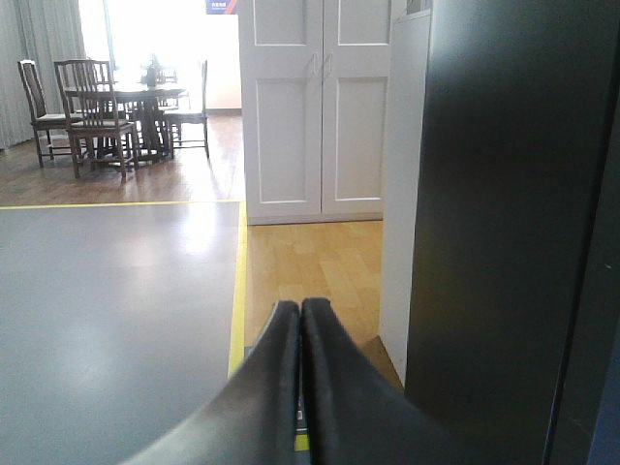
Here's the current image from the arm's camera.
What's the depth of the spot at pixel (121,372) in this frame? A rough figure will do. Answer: 5ft, roughly.
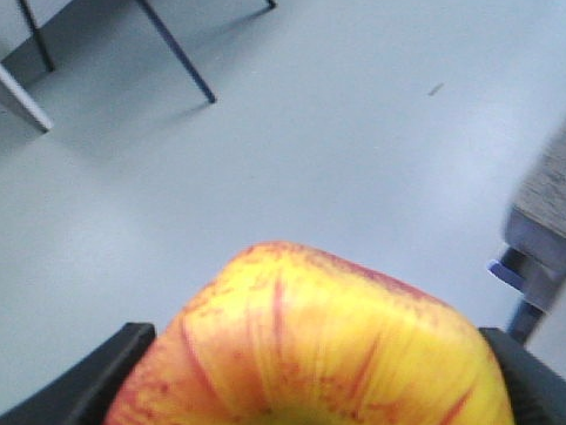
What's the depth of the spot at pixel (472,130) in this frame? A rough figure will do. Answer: 4ft, roughly.
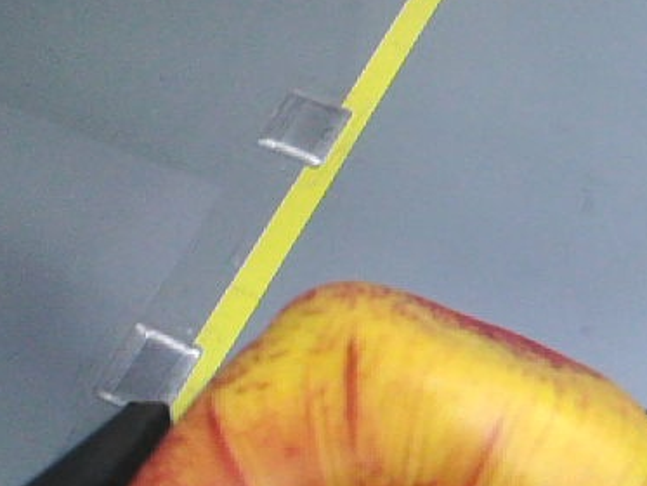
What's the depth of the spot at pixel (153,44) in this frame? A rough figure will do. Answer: 5ft, roughly.
